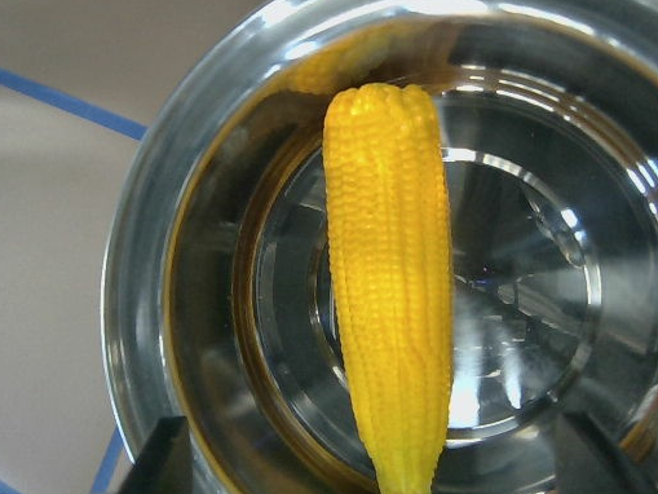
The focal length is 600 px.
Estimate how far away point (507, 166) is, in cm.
27.3
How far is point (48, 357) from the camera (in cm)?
37.4
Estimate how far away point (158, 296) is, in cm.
22.8
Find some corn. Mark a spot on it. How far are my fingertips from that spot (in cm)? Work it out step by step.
Where the fingertips would meet: at (367, 427), depth: about 16.0 cm
Corn: at (388, 211), depth: about 23.6 cm
Forward = object depth - fingertip depth = 23.6 - 16.0 = 7.6 cm
Right of the fingertips: about 1.4 cm
Down from the fingertips: about -5.8 cm
Straight-line distance = sqrt(forward^2 + right^2 + down^2) = sqrt(7.6^2 + 1.4^2 + (-5.8)^2) = 9.7 cm
